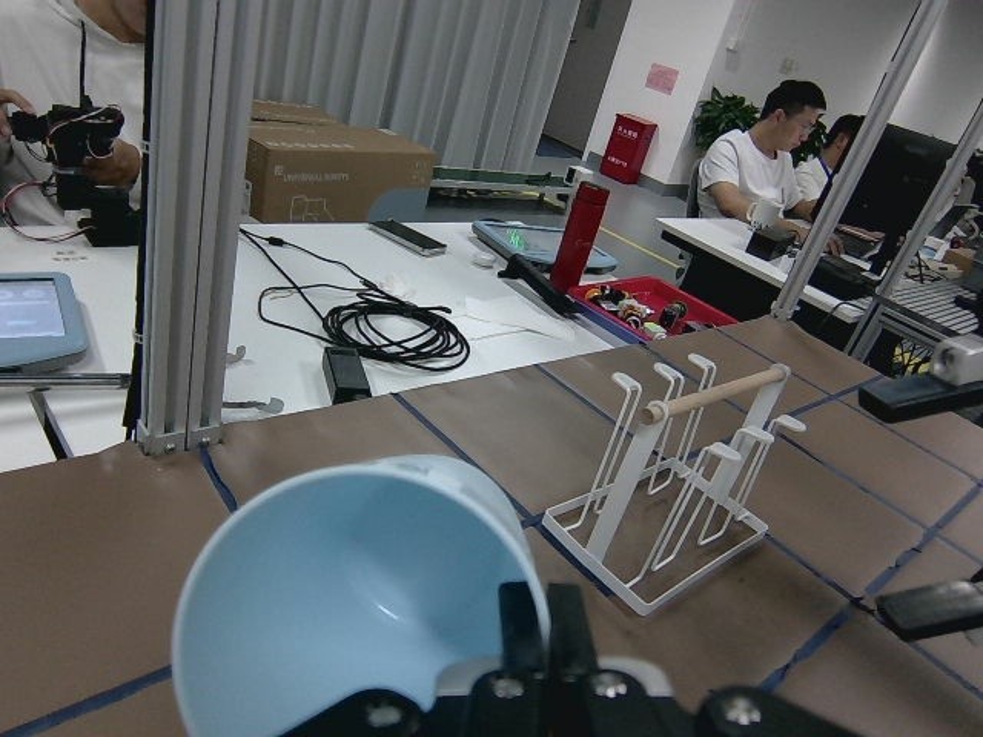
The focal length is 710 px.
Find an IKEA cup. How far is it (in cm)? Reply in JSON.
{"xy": [354, 579], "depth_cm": 20.7}
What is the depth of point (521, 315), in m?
1.32
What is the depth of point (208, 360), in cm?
60.4
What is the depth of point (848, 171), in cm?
128.0
